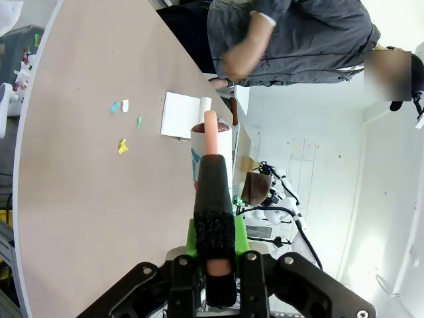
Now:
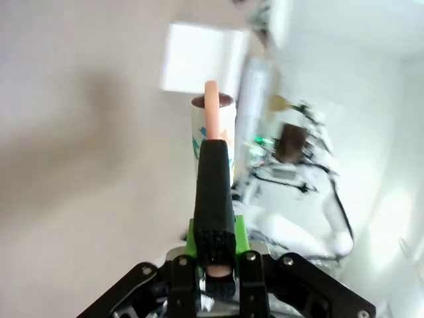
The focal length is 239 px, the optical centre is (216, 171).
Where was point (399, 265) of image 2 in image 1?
[379, 300]
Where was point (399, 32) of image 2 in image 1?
[358, 86]
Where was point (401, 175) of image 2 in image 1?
[371, 219]
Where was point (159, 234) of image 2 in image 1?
[153, 244]
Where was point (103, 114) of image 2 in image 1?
[130, 141]
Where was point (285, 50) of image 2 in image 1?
[254, 116]
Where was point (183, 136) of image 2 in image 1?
[171, 171]
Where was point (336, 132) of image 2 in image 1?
[305, 188]
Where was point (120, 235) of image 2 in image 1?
[129, 230]
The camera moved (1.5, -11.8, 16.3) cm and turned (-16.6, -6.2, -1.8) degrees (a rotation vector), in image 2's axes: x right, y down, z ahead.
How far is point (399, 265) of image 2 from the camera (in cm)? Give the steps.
Match in image 1: (379, 300)
Lens distortion: too large to triangulate
Depth ≈ 199.8 cm
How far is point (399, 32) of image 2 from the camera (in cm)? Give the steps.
Match in image 1: (358, 86)
Lens distortion: too large to triangulate
Depth ≈ 219.3 cm
